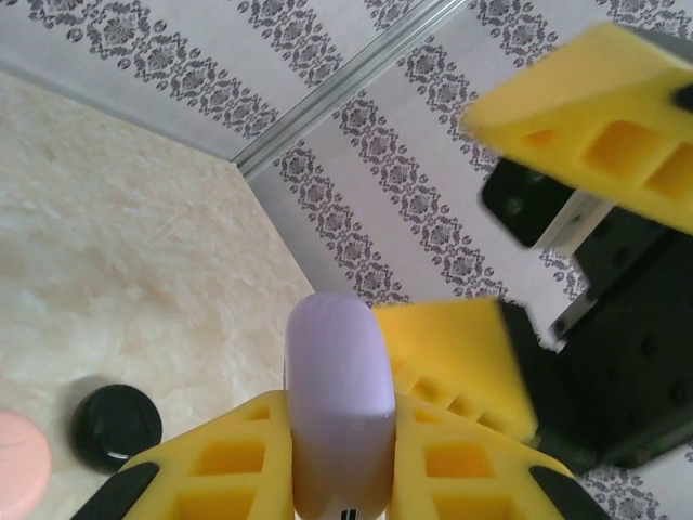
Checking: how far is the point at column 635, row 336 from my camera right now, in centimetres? ~13.1 cm
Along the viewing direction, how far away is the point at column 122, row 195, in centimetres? ~38.3 cm
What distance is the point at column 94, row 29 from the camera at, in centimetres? ~39.7 cm
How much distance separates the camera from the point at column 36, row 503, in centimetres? ~17.8 cm
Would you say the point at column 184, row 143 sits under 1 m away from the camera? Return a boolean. true
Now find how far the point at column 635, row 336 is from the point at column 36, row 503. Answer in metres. ~0.238 m
